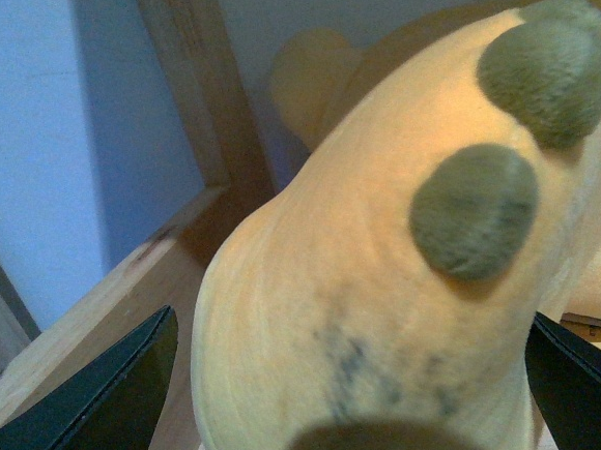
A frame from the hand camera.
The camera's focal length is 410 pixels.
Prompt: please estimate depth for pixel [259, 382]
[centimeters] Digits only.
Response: 7.5

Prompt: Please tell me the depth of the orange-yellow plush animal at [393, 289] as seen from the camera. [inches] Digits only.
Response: 2.4

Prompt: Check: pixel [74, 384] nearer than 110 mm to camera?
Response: Yes.

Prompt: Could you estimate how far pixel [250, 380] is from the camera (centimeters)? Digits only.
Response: 7.7

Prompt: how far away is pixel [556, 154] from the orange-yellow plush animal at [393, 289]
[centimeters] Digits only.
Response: 3.5

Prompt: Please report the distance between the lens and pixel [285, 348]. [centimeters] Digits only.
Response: 7.0

